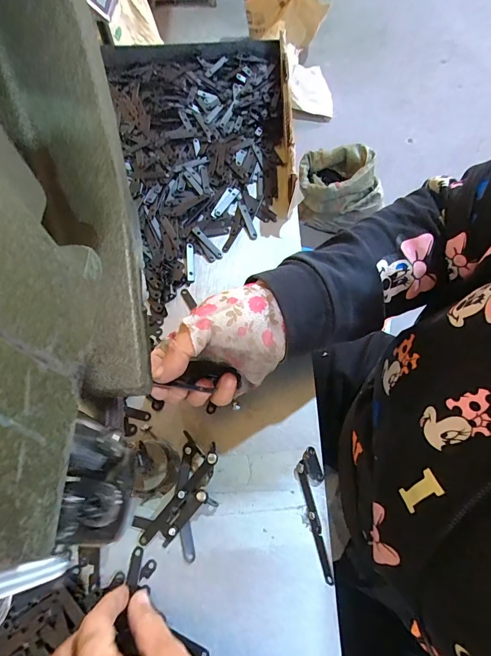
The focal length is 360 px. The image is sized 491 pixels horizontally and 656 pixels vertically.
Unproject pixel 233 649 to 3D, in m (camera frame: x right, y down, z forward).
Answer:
(-0.009, 0.234, 0.263)

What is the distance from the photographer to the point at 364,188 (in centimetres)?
124.5

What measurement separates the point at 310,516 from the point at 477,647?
12.4 cm

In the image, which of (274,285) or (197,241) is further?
(197,241)

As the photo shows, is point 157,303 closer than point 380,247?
No

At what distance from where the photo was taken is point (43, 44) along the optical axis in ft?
0.382

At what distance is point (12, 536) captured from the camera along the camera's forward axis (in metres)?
0.080

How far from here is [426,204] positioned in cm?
31.9

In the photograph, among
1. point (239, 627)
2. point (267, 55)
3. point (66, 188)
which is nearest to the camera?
point (66, 188)

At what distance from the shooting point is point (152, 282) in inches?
15.58

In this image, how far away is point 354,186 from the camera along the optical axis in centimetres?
123.0

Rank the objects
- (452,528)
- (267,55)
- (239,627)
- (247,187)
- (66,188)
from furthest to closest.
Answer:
(267,55) → (247,187) → (239,627) → (452,528) → (66,188)

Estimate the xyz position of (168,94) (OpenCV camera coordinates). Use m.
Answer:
(-0.109, -0.332, 0.514)

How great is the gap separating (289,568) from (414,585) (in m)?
0.097

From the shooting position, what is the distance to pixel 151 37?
1591mm

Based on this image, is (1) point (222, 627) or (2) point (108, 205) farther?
(1) point (222, 627)

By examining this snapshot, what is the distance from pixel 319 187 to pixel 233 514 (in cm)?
120.7

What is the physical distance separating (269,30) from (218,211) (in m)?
2.199

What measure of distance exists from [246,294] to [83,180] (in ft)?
0.492

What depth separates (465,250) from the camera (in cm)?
29.6

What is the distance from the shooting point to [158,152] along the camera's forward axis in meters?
0.475

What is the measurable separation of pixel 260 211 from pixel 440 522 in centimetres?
35.7

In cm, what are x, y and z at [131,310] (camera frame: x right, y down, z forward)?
(-5.3, -0.8, 16.7)
